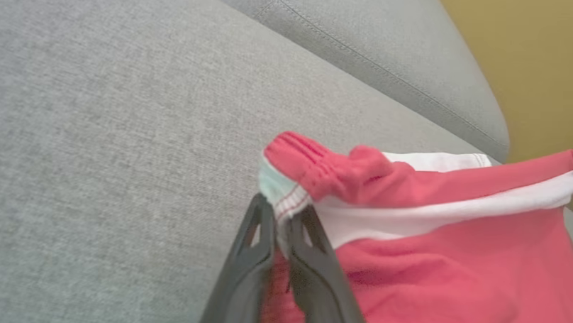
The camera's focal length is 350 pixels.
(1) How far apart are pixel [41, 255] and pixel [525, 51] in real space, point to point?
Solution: 92.3 centimeters
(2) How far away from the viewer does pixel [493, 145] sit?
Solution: Roughly 59.4 centimeters from the viewpoint.
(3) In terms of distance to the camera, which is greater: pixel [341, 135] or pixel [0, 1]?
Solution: Pixel [341, 135] lies farther out.
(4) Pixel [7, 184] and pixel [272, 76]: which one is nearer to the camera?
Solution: Pixel [7, 184] is closer to the camera.
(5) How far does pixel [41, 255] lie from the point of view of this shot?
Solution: About 9.7 centimeters from the camera.
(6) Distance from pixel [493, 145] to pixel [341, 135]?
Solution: Approximately 49.0 centimeters.
